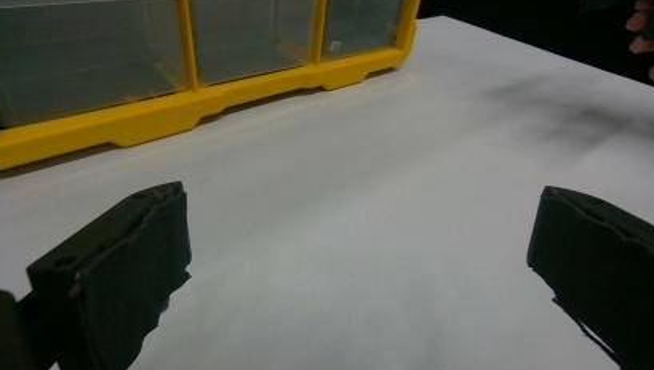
Who's closer to the camera, the surface at <594, 162> or the surface at <59, 31>? Answer: surface at <59, 31>
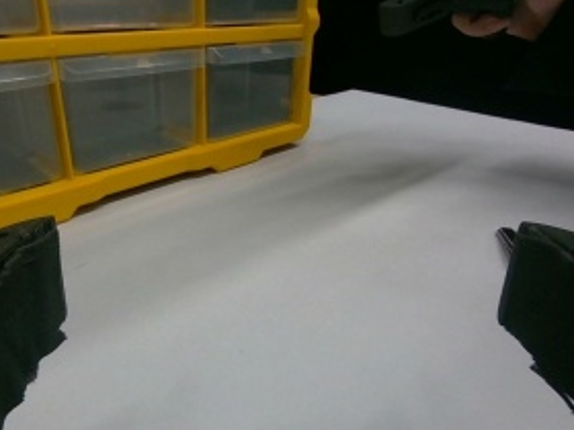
Who's closer to the camera, the surface at <392, 99> or the surface at <546, 107>? Answer: surface at <546, 107>
